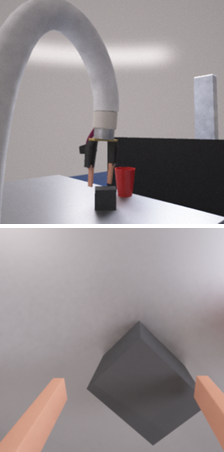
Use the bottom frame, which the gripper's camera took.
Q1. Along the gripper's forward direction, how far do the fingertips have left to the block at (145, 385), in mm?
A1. 8 millimeters

